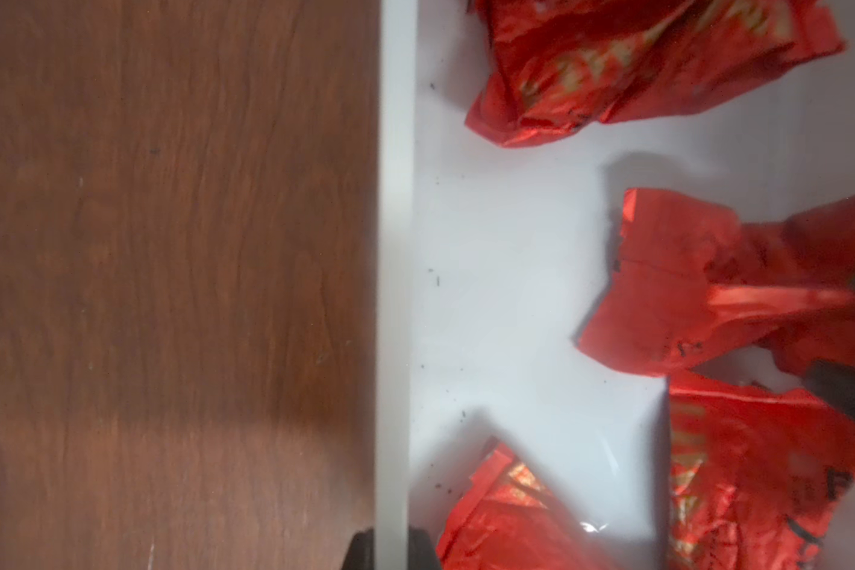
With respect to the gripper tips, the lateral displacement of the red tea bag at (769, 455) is 12.7 cm right.
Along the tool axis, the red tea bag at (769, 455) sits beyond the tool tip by 3.9 cm.
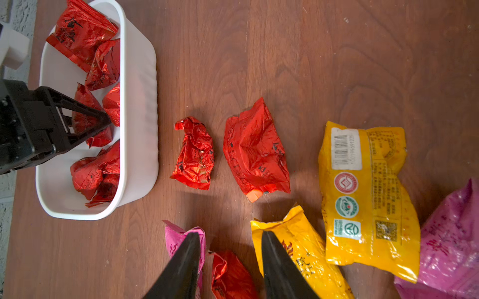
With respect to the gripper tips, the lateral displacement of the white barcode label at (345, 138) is 9.2 cm right.
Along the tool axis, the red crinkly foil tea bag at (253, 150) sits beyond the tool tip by 8.7 cm.
